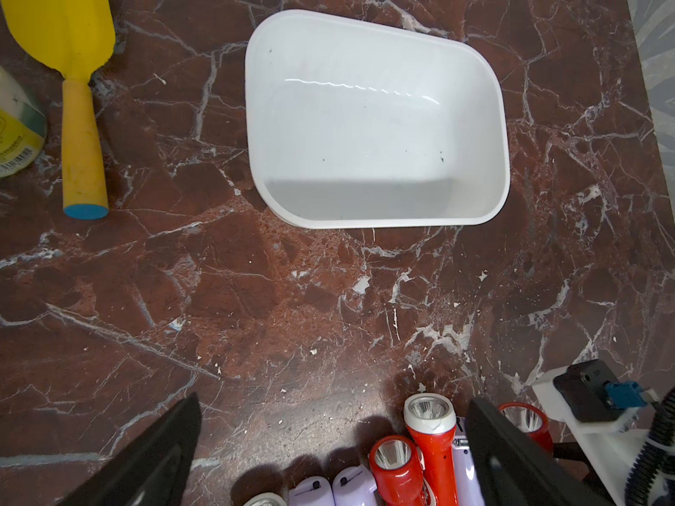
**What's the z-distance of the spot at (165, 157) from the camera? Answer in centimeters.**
Approximately 24.5 cm

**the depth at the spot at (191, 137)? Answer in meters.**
Approximately 0.253 m

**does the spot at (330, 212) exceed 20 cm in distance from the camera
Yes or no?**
Yes

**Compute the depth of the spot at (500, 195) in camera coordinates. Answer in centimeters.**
Approximately 27.9 cm

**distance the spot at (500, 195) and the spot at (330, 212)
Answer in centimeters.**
Approximately 16.6 cm

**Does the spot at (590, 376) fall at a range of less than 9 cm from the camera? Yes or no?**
No

